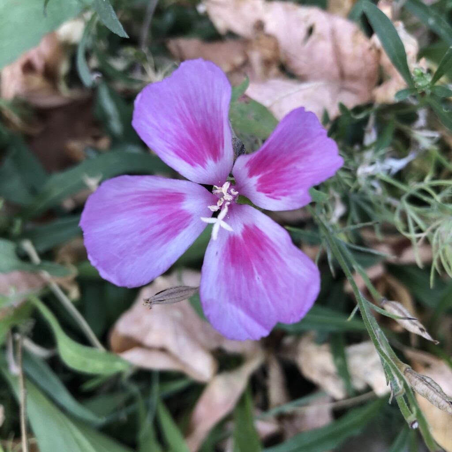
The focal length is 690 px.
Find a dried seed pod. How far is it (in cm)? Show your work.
Location: (407, 322)
Endpoints: (384, 300), (437, 344)
Size in pixels = sqrt((437 - 384)^2 + (344 - 300)^2) = 69 px
True size ≈ 1.4 cm
Depth = focal length * true size / size in pixels = 690 * 1.4 / 69 = 14.0 cm
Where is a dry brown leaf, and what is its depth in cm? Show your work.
Location: (171, 334)
Endpoints: (119, 318), (252, 352)
Size in pixels = sqrt((252 - 119)^2 + (352 - 318)^2) = 137 px
True size ≈ 3.8 cm
Depth = focal length * true size / size in pixels = 690 * 3.8 / 137 = 19.1 cm
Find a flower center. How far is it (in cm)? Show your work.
Location: (222, 207)
Endpoints: (213, 239), (227, 182)
Size in pixels = sqrt((227 - 213)^2 + (239 - 182)^2) = 59 px
True size ≈ 1.2 cm
Depth = focal length * true size / size in pixels = 690 * 1.2 / 59 = 14.0 cm
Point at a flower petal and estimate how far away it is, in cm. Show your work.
Location: (142, 226)
Endpoints: (88, 254), (209, 192)
Size in pixels = sqrt((209 - 88)^2 + (254 - 192)^2) = 136 px
True size ≈ 2.7 cm
Depth = focal length * true size / size in pixels = 690 * 2.7 / 136 = 13.7 cm
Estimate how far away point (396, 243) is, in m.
0.192
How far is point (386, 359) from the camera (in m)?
0.130
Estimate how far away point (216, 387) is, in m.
0.191
